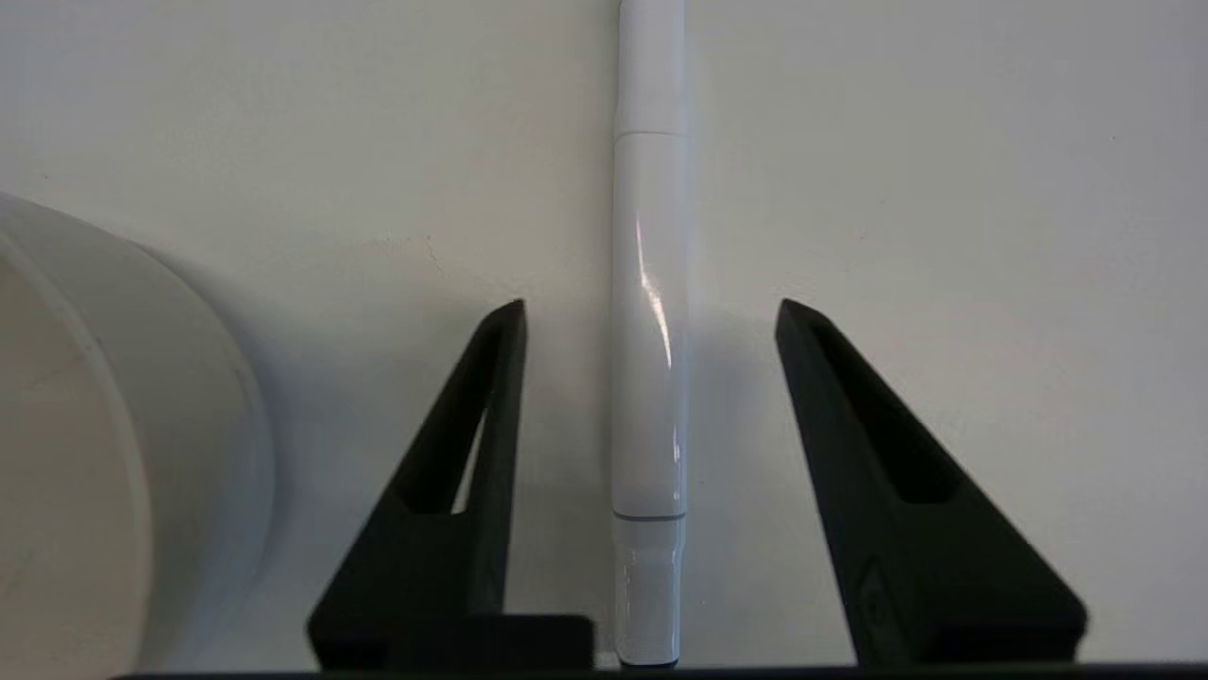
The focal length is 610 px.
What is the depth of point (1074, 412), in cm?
15.7
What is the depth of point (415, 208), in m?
0.141
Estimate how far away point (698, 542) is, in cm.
14.5
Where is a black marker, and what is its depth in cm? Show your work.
Location: (650, 331)
Opposite edges: (612, 333), (689, 334)
Size in the image = sqrt((689 - 612)**2 + (334 - 333)**2) = 77 px
Physical size ~ 1.8 cm
Depth = focal length * physical size / size in the image = 610 * 1.8 / 77 = 14.3 cm
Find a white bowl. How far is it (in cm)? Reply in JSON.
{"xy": [142, 425], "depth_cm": 8.4}
